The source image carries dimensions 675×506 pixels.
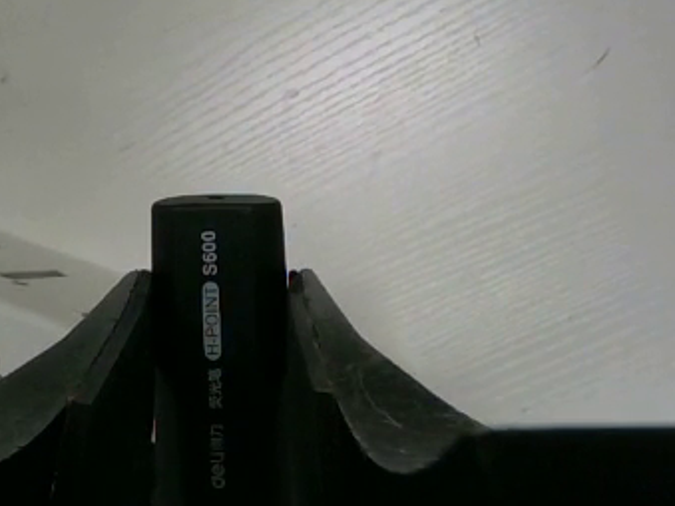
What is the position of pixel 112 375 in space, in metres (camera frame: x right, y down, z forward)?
(-0.027, 0.014, 0.092)

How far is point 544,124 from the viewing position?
30.2 cm

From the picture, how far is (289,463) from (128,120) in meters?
0.194

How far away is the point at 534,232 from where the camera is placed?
0.992 feet

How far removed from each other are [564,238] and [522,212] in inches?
0.70

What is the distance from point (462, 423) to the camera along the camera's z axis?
0.082m

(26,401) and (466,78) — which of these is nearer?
(26,401)

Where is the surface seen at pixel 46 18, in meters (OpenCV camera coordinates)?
(-0.118, -0.095, 0.304)

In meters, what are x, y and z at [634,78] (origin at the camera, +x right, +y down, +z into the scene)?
(0.110, -0.066, 0.302)

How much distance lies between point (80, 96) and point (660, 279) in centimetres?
23.1

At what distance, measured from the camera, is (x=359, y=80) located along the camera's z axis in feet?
0.993

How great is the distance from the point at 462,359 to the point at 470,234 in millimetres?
47

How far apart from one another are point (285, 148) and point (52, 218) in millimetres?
97

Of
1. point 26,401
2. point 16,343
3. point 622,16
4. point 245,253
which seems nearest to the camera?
point 26,401

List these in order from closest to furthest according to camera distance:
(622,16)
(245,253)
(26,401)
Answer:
(26,401) → (245,253) → (622,16)

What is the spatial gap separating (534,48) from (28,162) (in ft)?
0.665

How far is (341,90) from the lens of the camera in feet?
0.994

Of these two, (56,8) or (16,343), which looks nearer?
(16,343)

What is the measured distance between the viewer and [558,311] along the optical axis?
0.302 metres

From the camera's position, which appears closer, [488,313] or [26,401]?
[26,401]

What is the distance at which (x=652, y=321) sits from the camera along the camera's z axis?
302 millimetres

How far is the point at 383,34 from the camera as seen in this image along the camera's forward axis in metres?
0.303

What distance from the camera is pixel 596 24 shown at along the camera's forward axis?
0.302m
